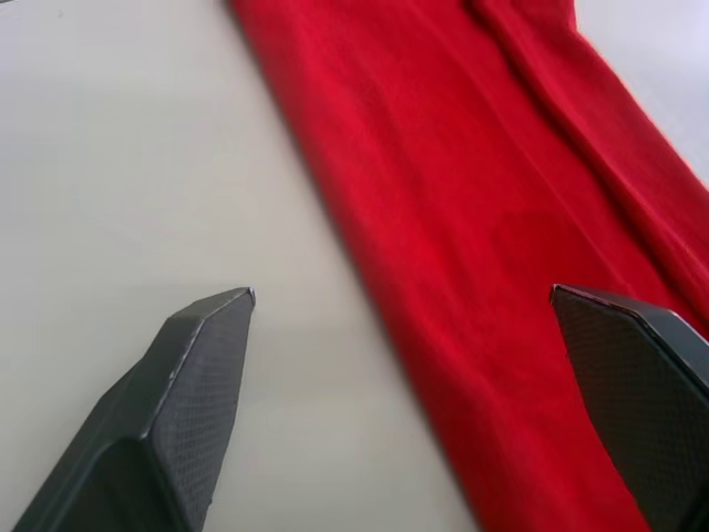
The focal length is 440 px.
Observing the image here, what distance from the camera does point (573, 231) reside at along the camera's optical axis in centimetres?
14.5

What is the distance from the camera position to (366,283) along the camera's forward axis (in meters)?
0.13

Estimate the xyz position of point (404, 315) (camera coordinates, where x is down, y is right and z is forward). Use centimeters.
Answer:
(1.3, 1.3, 11.7)

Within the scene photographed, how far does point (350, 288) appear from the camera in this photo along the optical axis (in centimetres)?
12.4

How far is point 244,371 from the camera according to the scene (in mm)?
99

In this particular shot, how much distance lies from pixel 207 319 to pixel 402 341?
58 millimetres

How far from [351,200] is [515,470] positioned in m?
0.08

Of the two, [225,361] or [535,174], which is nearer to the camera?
[225,361]

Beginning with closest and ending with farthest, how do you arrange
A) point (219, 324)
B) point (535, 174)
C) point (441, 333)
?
point (219, 324) → point (441, 333) → point (535, 174)

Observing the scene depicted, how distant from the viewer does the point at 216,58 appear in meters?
0.14

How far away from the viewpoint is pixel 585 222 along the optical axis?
15.4cm

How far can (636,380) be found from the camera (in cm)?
7.0

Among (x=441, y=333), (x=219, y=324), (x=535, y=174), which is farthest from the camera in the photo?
(x=535, y=174)

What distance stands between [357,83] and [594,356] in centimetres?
11.5

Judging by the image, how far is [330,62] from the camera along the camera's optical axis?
15.1cm

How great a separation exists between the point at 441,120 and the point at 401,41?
0.04 metres

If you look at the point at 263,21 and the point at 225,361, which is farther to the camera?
the point at 263,21

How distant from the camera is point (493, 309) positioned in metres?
0.12

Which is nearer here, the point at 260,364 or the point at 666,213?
the point at 260,364

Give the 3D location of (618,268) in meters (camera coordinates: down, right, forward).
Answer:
(0.001, 0.092, 0.150)

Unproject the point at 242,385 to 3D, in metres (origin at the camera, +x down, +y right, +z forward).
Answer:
(0.027, -0.025, 0.097)

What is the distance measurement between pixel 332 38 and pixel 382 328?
106 mm
